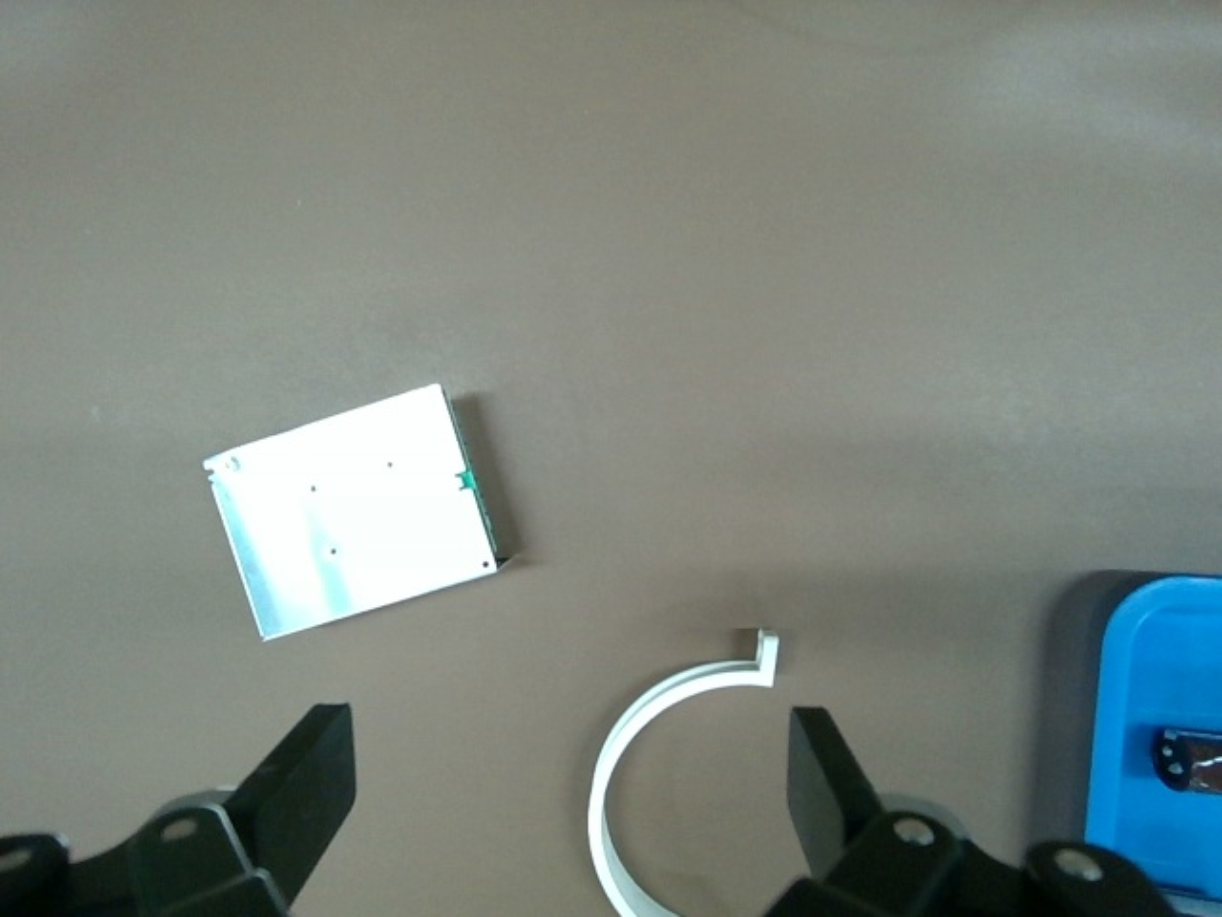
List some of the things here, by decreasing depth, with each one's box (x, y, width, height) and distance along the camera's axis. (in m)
- blue plastic tray: [1086, 577, 136, 325], 0.388 m
- white curved plastic part: [588, 630, 191, 287], 0.384 m

